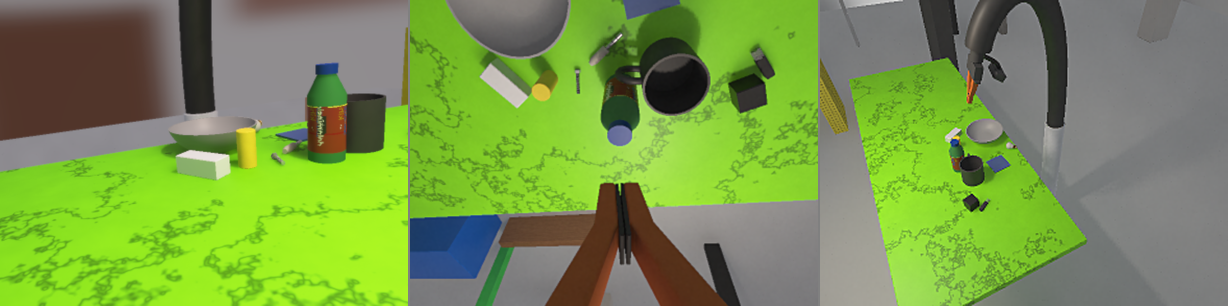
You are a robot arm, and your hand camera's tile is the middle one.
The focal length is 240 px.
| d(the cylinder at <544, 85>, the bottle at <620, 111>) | 121 millimeters. |
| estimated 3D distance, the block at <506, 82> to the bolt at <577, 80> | 110 millimeters. |
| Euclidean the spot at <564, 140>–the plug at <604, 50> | 192 millimeters. |
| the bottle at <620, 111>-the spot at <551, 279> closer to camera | The bottle at <620, 111>. |
